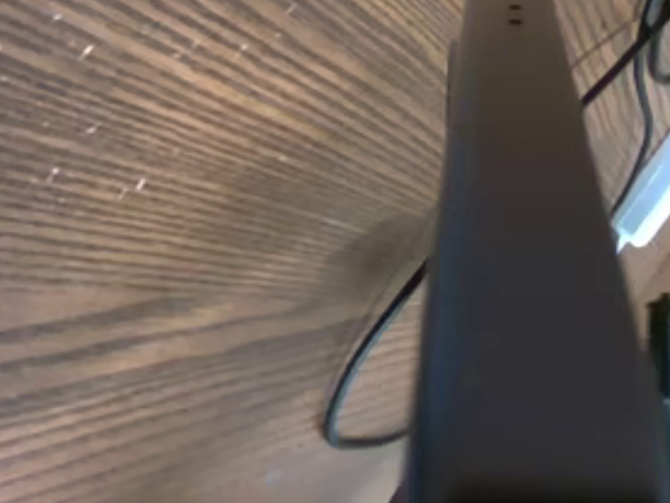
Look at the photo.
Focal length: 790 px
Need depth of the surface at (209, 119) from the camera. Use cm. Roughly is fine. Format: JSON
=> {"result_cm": 19}
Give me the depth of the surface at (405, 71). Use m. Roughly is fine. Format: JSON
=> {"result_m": 0.23}
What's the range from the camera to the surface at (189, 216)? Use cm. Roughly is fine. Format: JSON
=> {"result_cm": 20}
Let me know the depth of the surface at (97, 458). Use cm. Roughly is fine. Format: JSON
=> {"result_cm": 25}
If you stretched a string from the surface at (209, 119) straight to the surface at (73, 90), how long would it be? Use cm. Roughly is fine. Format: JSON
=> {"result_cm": 4}
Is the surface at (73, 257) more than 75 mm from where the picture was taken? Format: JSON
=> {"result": true}
